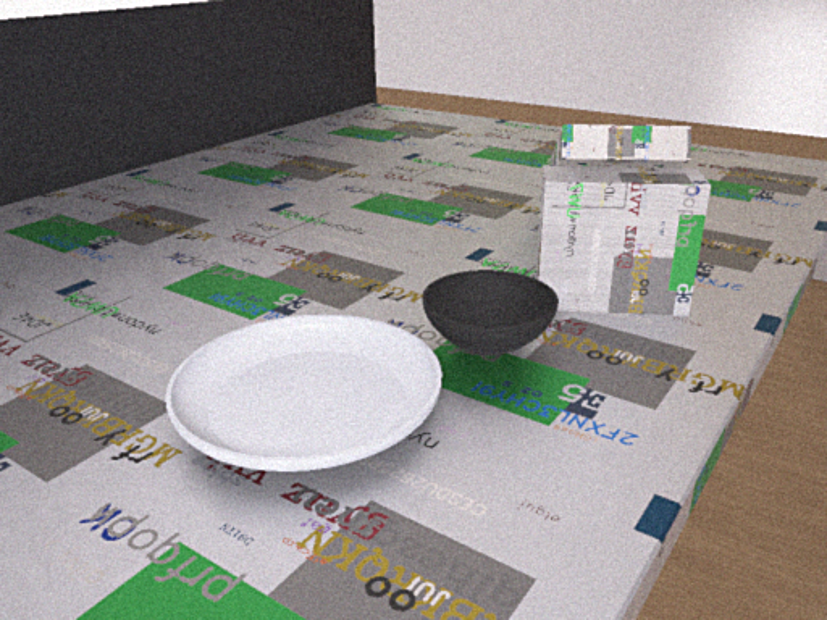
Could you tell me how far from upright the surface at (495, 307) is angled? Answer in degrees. 46 degrees
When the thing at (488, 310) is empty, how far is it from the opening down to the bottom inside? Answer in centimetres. 3.4 cm
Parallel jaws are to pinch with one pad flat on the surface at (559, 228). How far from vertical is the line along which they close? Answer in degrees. 90 degrees
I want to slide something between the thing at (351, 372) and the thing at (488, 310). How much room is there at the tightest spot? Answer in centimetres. 1.5 cm
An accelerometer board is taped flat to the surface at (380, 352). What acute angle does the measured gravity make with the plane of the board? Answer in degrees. 66 degrees
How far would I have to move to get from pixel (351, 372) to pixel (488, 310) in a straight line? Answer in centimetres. 12.5 cm
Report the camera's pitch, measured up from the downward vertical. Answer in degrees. 63 degrees
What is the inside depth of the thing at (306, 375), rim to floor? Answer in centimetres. 1.8 cm
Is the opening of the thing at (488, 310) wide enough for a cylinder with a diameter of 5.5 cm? Yes
